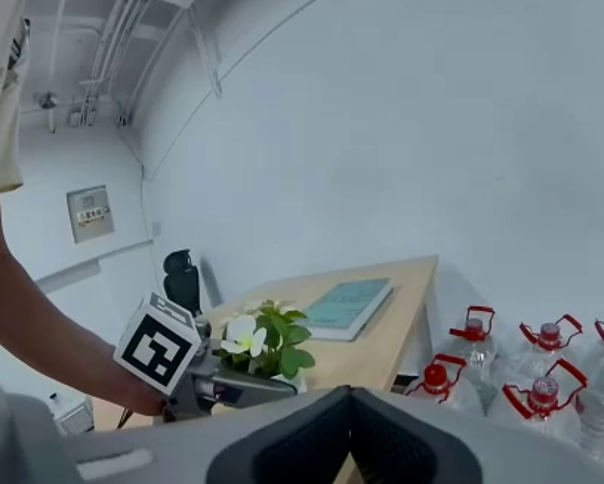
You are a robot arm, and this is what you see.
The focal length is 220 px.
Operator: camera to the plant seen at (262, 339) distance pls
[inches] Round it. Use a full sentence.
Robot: In this image, the depth of the plant seen at (262, 339) is roughly 9 inches.
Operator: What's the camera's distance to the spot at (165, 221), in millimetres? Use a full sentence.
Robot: Seen from the camera, the spot at (165, 221) lies at a depth of 2264 millimetres.
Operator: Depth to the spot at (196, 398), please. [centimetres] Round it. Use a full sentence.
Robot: The estimated depth of the spot at (196, 398) from the camera is 19 centimetres.
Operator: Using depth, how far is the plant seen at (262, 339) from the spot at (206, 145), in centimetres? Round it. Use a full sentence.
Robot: The plant seen at (262, 339) and the spot at (206, 145) are 166 centimetres apart.
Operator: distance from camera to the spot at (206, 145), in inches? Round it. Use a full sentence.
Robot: Seen from the camera, the spot at (206, 145) lies at a depth of 61 inches.
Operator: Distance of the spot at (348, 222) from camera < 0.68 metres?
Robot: No.
